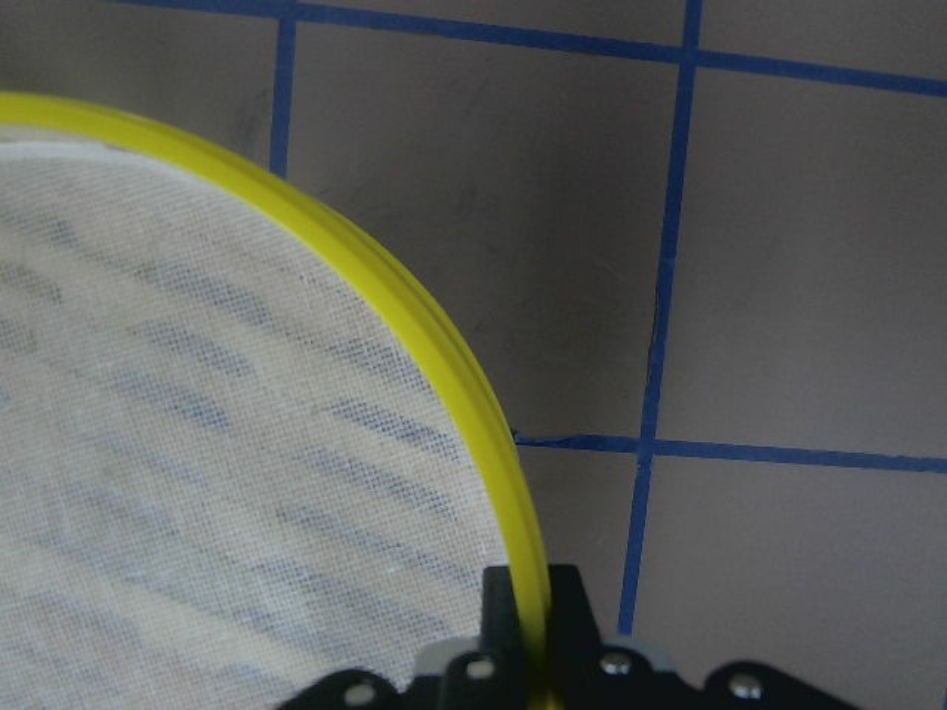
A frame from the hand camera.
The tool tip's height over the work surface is 26.0 centimeters.
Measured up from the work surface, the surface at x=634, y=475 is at 0.0 centimeters.
